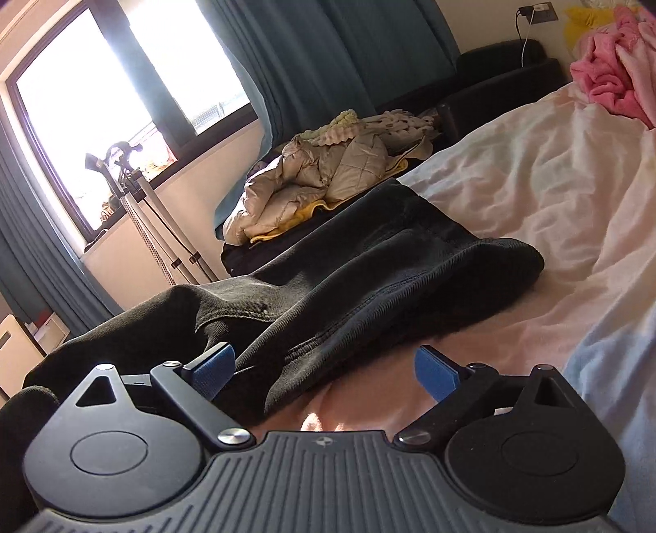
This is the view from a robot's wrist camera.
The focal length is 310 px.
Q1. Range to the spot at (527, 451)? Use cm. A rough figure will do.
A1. 5 cm

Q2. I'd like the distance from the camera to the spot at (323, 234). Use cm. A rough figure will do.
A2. 32 cm

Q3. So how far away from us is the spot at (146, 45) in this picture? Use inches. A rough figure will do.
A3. 43 in

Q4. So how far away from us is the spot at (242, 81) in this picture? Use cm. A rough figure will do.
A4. 113 cm

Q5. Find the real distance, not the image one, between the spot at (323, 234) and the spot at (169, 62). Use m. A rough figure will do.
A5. 1.57 m

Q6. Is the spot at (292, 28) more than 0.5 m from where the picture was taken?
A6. Yes

